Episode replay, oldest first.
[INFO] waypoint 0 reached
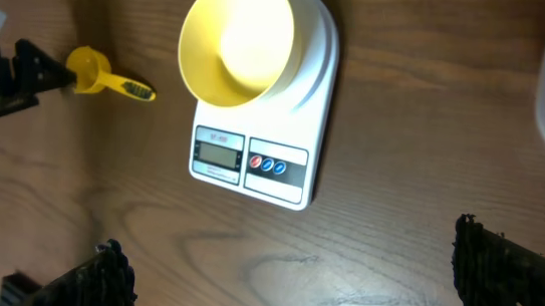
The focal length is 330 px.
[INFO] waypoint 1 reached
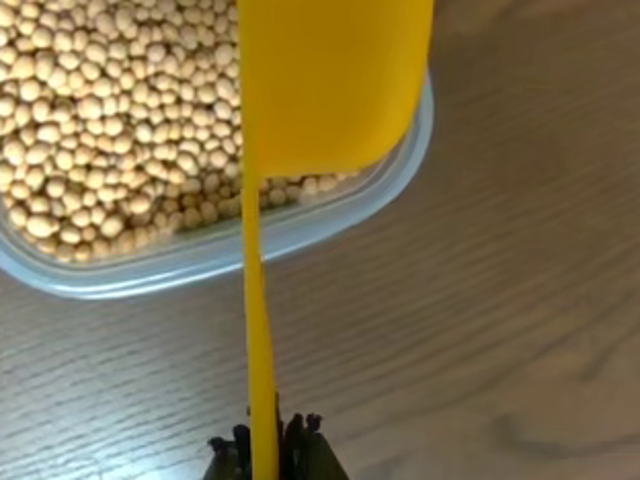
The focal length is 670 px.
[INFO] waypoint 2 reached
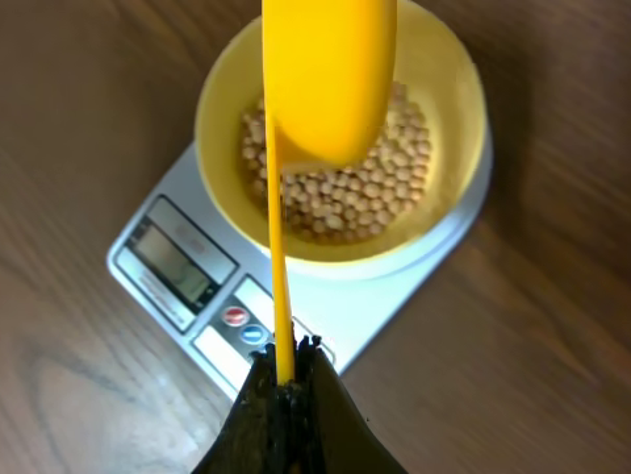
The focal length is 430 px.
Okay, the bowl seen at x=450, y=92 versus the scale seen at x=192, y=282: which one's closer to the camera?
The bowl.

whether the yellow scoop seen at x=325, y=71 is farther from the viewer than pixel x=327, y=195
No.

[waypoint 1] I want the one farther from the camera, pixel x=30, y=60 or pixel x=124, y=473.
Pixel x=124, y=473.

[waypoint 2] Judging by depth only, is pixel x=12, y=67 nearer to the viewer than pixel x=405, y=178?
No.

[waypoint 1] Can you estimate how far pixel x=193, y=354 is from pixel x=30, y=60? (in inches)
5.6 inches.

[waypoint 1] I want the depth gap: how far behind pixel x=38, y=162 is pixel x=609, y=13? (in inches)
4.8 inches.

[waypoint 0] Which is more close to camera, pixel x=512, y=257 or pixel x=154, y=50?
Pixel x=512, y=257.

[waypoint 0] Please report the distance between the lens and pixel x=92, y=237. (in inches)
19.1 inches.

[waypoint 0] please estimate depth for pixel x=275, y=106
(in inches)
12.2 inches.

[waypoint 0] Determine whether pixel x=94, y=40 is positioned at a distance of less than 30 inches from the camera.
Yes.

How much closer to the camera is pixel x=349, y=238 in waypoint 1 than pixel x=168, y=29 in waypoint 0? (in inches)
4.8 inches.

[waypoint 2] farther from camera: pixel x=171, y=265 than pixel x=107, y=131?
No.

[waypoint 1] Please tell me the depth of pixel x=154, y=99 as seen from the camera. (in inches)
9.2 inches.

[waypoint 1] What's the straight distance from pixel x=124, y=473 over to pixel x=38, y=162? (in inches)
5.9 inches.

